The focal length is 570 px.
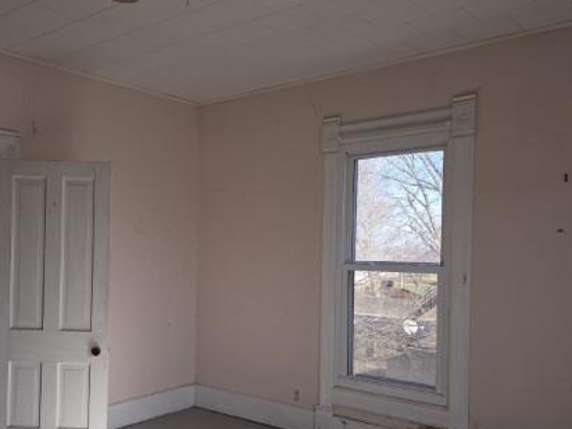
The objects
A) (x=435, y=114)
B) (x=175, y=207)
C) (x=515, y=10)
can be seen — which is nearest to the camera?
(x=515, y=10)

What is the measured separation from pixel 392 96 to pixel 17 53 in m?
2.61

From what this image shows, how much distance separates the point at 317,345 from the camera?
446 cm

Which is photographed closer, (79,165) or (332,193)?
(79,165)

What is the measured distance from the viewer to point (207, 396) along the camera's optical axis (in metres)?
5.06

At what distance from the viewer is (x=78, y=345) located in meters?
3.64

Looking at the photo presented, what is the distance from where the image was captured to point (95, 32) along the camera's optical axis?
3.52m

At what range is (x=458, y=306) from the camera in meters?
3.84

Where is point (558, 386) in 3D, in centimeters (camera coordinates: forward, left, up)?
(350, -159, -102)

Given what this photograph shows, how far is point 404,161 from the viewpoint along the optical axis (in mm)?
4240

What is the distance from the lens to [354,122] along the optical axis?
438cm

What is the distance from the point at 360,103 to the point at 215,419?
281 centimetres

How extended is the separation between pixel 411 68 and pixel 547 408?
2.36 m

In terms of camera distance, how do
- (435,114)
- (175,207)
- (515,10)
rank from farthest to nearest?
(175,207) → (435,114) → (515,10)

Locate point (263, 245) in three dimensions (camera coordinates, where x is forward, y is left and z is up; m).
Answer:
(4.84, 0.20, -0.26)

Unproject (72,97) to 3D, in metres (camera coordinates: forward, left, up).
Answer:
(4.25, 1.60, 0.88)

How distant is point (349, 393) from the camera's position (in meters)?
4.25

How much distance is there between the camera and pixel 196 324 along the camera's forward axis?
5232 mm

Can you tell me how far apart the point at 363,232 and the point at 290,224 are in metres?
0.62

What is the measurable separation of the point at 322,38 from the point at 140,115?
1781mm

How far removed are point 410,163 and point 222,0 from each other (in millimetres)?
1797

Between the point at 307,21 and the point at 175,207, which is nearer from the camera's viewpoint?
the point at 307,21

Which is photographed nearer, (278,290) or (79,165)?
(79,165)
